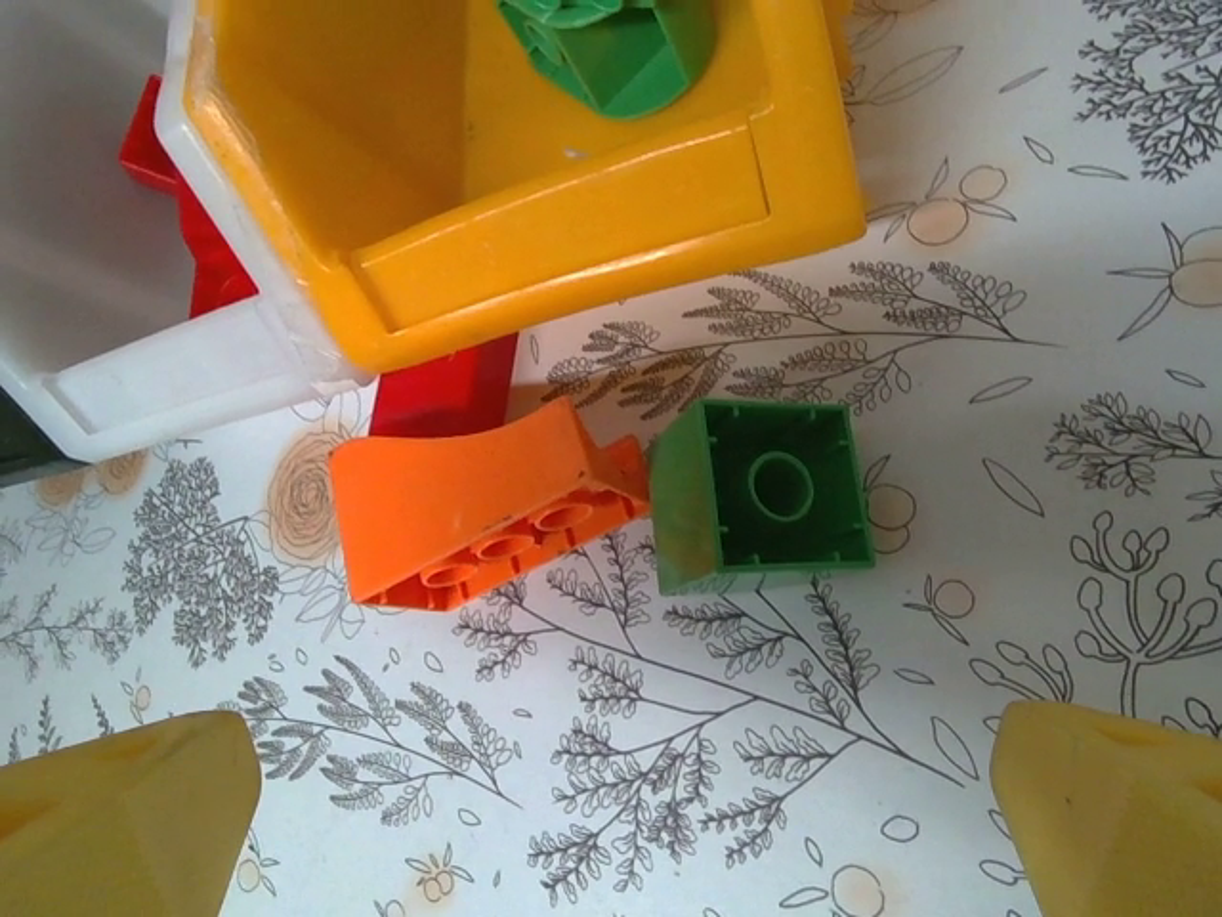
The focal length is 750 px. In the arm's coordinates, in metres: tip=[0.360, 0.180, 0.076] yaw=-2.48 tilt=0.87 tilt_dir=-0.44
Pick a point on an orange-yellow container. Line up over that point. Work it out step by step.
Orange-yellow container: at (573, 230)
Going straight down, the gripper lands at: (773, 725)
Error right in the image ≈ -0.020 m
Error up in the image ≈ 0.093 m
Image right, in the arm's axes = (cos(yaw), sin(yaw)) = (cos(-2.48), sin(-2.48)) = (-0.789, -0.614)
Image up, in the arm's axes = (-sin(yaw), cos(yaw)) = (0.614, -0.789)
Move = error right × image right + error up × image up = -0.020 × (-0.789, -0.614) + 0.093 × (0.614, -0.789) = (0.073, -0.061) m
Goal = tip + move = (0.360, 0.180) + (0.073, -0.061) = (0.433, 0.119) m
Distance to move = √(0.073² + (-0.061)²) = 0.095 m
Lined up already (within 0.02 m)? 0.095 ≥ 0.02, so no
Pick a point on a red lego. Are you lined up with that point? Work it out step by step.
Red lego: at (443, 392)
Going straight down, the gripper lands at: (773, 725)
Error right in the image ≈ -0.071 m
Error up in the image ≈ 0.078 m
Image right, in the arm's axes = (cos(yaw), sin(yaw)) = (cos(-2.48), sin(-2.48)) = (-0.789, -0.614)
Image up, in the arm's axes = (-sin(yaw), cos(yaw)) = (0.614, -0.789)
Move = error right × image right + error up × image up = -0.071 × (-0.789, -0.614) + 0.078 × (0.614, -0.789) = (0.104, -0.018) m
Goal = tip + move = (0.360, 0.180) + (0.104, -0.018) = (0.464, 0.162) m
Distance to move = √(0.104² + (-0.018)²) = 0.106 m
Lined up (within 0.02 m)? 0.106 ≥ 0.02, so no
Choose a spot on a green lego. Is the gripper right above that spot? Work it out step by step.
Green lego: at (764, 491)
Going straight down, the gripper lands at: (773, 725)
Error right in the image ≈ 0.006 m
Error up in the image ≈ 0.042 m
Image right, in the arm's axes = (cos(yaw), sin(yaw)) = (cos(-2.48), sin(-2.48)) = (-0.789, -0.614)
Image up, in the arm's axes = (-sin(yaw), cos(yaw)) = (0.614, -0.789)
Move = error right × image right + error up × image up = 0.006 × (-0.789, -0.614) + 0.042 × (0.614, -0.789) = (0.021, -0.037) m
Goal = tip + move = (0.360, 0.180) + (0.021, -0.037) = (0.381, 0.143) m
Distance to move = √(0.021² + (-0.037)²) = 0.043 m
Lined up (within 0.02 m)? 0.043 ≥ 0.02, so no
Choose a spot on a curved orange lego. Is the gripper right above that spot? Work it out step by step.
Curved orange lego: at (487, 501)
Going straight down, the gripper lands at: (773, 725)
Error right in the image ≈ -0.045 m
Error up in the image ≈ 0.043 m
Image right, in the arm's axes = (cos(yaw), sin(yaw)) = (cos(-2.48), sin(-2.48)) = (-0.789, -0.614)
Image up, in the arm's axes = (-sin(yaw), cos(yaw)) = (0.614, -0.789)
Move = error right × image right + error up × image up = -0.045 × (-0.789, -0.614) + 0.043 × (0.614, -0.789) = (0.062, -0.006) m
Goal = tip + move = (0.360, 0.180) + (0.062, -0.006) = (0.422, 0.174) m
Distance to move = √(0.062² + (-0.006)²) = 0.062 m
Lined up (within 0.02 m)? 0.062 ≥ 0.02, so no
